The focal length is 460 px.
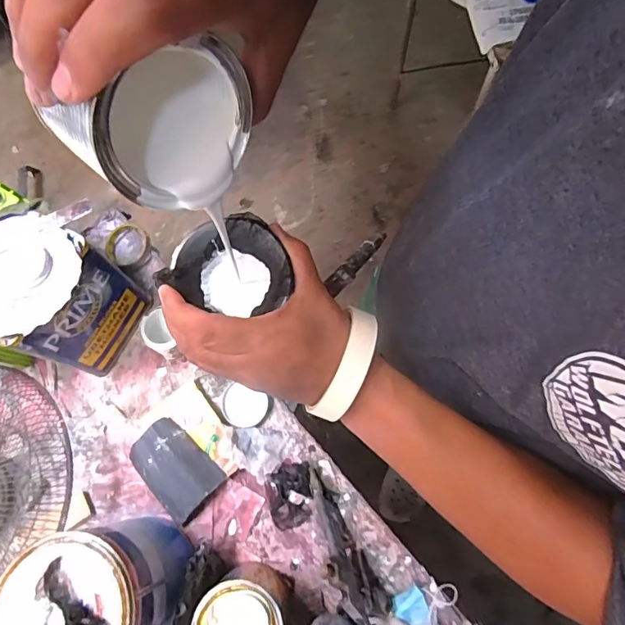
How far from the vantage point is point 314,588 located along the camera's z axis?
2.210 feet

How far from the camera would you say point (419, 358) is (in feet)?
1.28

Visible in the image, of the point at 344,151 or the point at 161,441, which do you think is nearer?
the point at 161,441

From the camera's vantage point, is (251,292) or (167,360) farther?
(167,360)

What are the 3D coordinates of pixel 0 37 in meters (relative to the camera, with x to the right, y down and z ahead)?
(-1.365, -1.203, 1.928)

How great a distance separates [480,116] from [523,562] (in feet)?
1.03

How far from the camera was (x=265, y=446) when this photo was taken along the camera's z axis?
0.70 meters

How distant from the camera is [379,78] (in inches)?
67.43

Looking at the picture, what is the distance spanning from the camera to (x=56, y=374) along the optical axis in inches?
30.93

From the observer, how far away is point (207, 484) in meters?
0.69

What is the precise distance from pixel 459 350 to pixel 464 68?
5.744 ft

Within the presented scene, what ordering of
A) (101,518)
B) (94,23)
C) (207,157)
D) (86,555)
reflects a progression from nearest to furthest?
(94,23) < (207,157) < (86,555) < (101,518)

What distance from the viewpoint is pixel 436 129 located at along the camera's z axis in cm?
183.1

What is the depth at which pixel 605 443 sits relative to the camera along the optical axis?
10.24 inches

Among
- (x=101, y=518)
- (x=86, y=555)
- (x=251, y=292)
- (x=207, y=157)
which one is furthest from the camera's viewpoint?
(x=101, y=518)

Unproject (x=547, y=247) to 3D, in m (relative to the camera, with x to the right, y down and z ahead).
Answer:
(0.144, -0.040, 0.291)

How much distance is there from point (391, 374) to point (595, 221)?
153 mm

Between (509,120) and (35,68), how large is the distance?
0.909 ft

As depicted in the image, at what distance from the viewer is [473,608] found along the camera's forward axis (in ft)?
4.19

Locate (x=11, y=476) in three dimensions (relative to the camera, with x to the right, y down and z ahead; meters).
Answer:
(-0.478, 0.258, 0.714)

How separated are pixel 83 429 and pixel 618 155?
786 millimetres

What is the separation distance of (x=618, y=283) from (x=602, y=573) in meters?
0.19

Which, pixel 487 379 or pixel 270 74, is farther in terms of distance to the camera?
pixel 487 379
